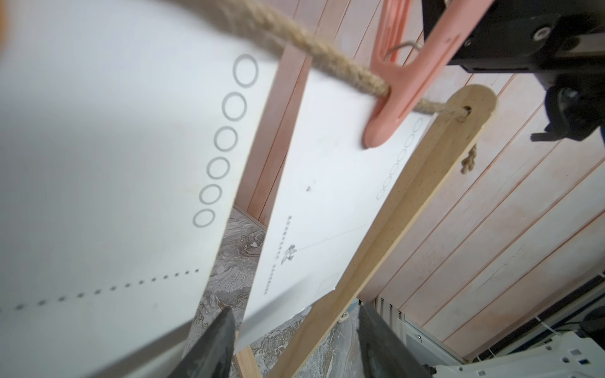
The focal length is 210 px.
* **fingertip-to-pink clothespin lateral offset:** 0.039 metres right
* **planar TCP move to the jute twine seen at <250, 14>:** 0.009 metres left / 0.099 metres up
* **gripper advance to level with the pink clothespin:** 0.019 metres
